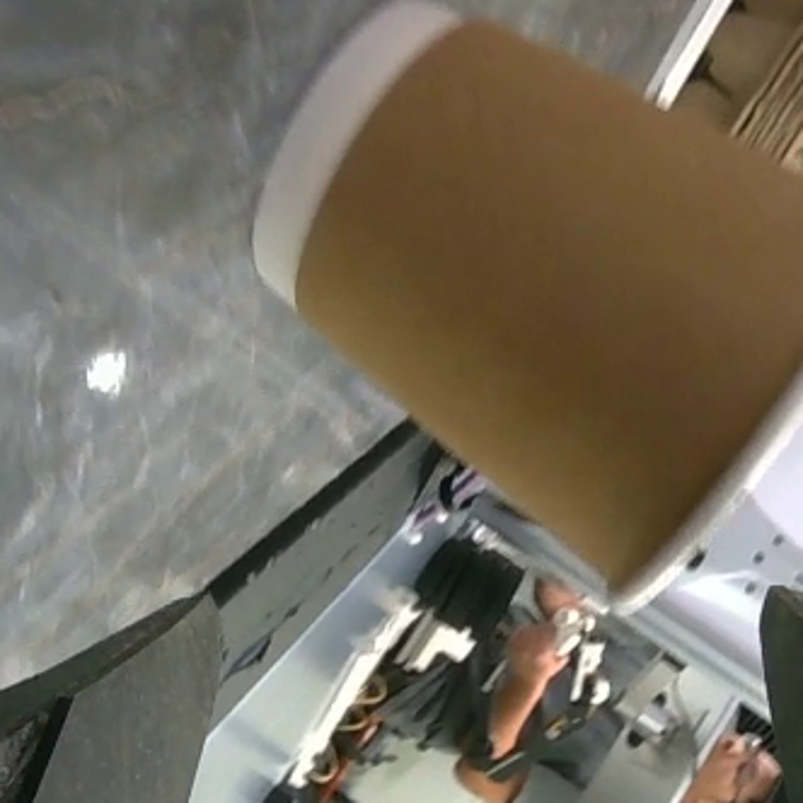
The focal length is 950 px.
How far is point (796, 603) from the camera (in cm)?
13.2
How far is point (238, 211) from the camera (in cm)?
15.8
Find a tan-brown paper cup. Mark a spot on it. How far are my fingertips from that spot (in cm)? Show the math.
Where the fingertips would meet: at (486, 610), depth ≈ 14.9 cm
Tan-brown paper cup: at (605, 296), depth ≈ 14.1 cm
Forward = object depth − fingertip depth = 14.1 − 14.9 = -0.8 cm
Right of the fingertips ≈ 1.8 cm
Down from the fingertips ≈ -4.8 cm
Distance = √(forward² + right² + down²) = √((-0.8)² + 1.8² + (-4.8)²) = 5.2 cm
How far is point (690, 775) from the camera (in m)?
1.153
